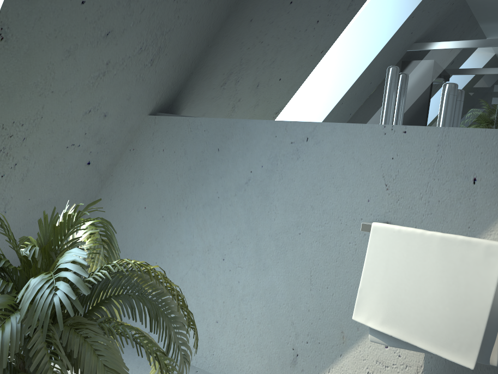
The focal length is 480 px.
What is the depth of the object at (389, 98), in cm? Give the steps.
Opposite edges: (393, 66), (386, 124)
Actual size ~ 23.0 cm
Size in pixels = sqrt((393 - 386)**2 + (124 - 66)**2) = 58 px
Depth = focal length * actual size / size in pixels = 480 * 23.0 / 58 = 190.3 cm
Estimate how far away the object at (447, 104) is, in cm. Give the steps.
Opposite edges: (451, 82), (444, 127)
Actual size ~ 16.4 cm
Size in pixels = sqrt((451 - 444)**2 + (127 - 82)**2) = 46 px
Depth = focal length * actual size / size in pixels = 480 * 16.4 / 46 = 171.1 cm
